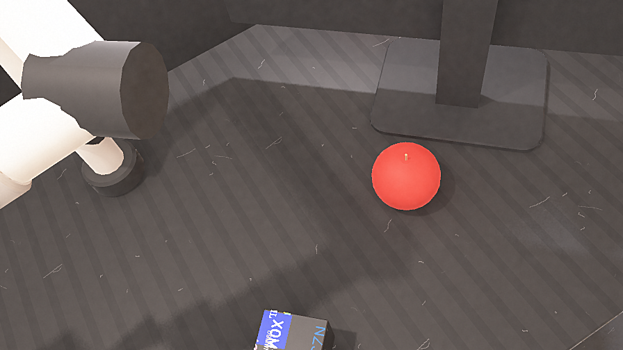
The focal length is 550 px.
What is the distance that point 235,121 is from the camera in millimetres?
784

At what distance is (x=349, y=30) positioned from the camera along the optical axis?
27.52 inches

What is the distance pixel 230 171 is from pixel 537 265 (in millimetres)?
396

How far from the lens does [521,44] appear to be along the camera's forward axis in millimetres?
645

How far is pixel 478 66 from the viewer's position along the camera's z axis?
2.155 feet

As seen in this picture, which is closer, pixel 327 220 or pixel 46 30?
pixel 46 30

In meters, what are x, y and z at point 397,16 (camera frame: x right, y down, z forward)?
(0.102, -0.189, 0.657)

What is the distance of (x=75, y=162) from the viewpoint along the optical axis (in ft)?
2.58

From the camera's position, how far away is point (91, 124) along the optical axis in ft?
1.05

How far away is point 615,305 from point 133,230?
573mm

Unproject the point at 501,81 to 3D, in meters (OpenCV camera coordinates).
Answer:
(0.255, -0.125, 0.741)

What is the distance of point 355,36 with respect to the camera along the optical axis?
0.83m

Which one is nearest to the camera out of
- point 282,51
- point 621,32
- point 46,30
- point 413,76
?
point 46,30

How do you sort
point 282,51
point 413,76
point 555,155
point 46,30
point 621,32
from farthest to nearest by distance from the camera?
1. point 282,51
2. point 413,76
3. point 555,155
4. point 621,32
5. point 46,30

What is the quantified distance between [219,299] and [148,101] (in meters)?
0.37

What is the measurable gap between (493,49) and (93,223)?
59.4 centimetres

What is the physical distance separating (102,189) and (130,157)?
0.183 ft

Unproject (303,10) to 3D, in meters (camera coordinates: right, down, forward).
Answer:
(-0.010, -0.206, 0.688)

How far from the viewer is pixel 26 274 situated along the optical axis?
2.317ft

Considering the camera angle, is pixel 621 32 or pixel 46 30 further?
pixel 621 32

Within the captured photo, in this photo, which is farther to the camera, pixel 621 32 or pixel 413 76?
pixel 413 76

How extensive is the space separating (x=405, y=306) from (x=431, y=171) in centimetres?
15.4

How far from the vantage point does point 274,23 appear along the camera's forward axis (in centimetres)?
72.3
